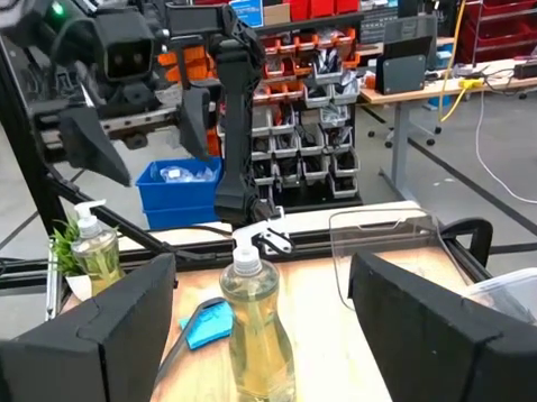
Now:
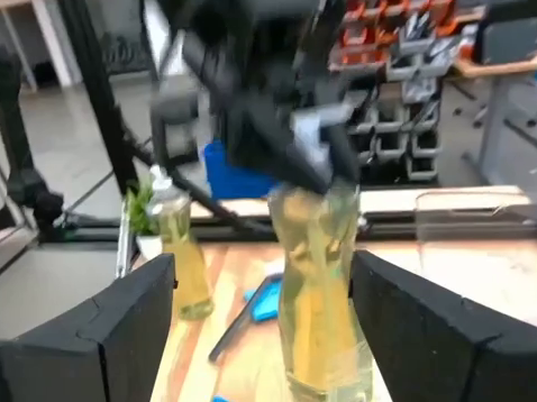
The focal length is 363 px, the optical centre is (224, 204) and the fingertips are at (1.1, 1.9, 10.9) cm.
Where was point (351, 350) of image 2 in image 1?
[282, 361]
